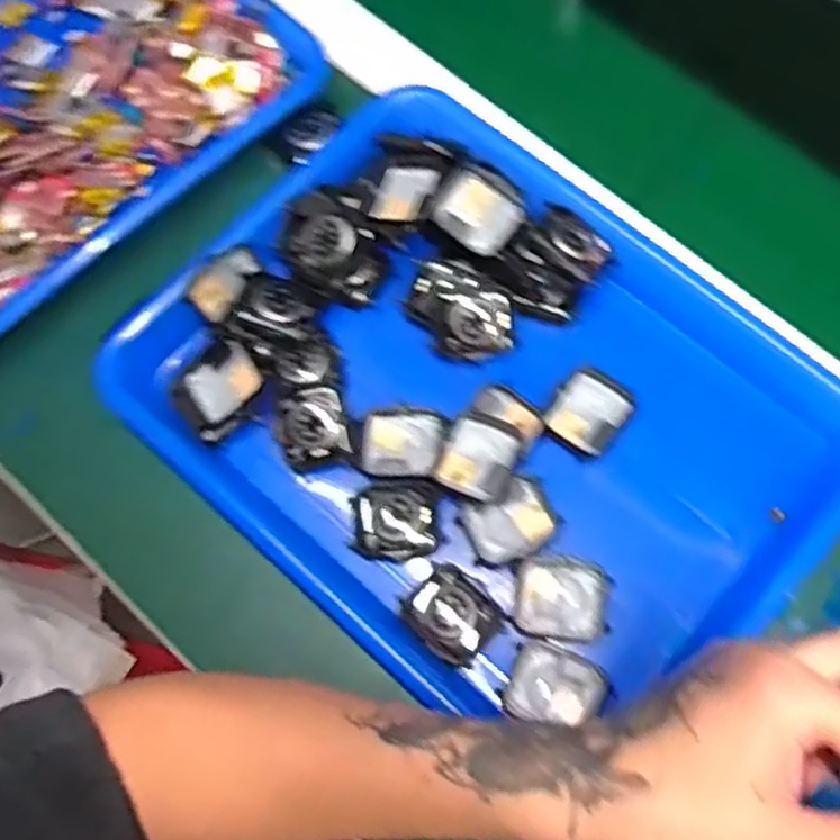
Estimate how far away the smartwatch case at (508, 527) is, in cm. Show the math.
Edge pixels: (470, 544), (547, 501)
True span ≈ 4.4 cm
Span in pixels = √((547 - 470)² + (544 - 501)²) = 88 px
Focal length ≈ 810 px
Depth = focal length × true span / span in pixels = 810 × 4.4 / 88 = 40.5 cm
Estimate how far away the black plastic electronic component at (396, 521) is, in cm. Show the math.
Edge pixels: (353, 521), (438, 521)
True span ≈ 4.2 cm
Span in pixels = 438 - 353 = 85 px
Depth = focal length × true span / span in pixels = 810 × 4.2 / 85 = 40.0 cm
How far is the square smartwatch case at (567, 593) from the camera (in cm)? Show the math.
Edge pixels: (513, 598), (609, 598)
True span ≈ 4.6 cm
Span in pixels = 609 - 513 = 96 px
Depth = focal length × true span / span in pixels = 810 × 4.6 / 96 = 38.8 cm
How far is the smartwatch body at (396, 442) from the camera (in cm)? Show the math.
Edge pixels: (358, 443), (444, 443)
True span ≈ 4.4 cm
Span in pixels = 444 - 358 = 86 px
Depth = focal length × true span / span in pixels = 810 × 4.4 / 86 = 41.4 cm
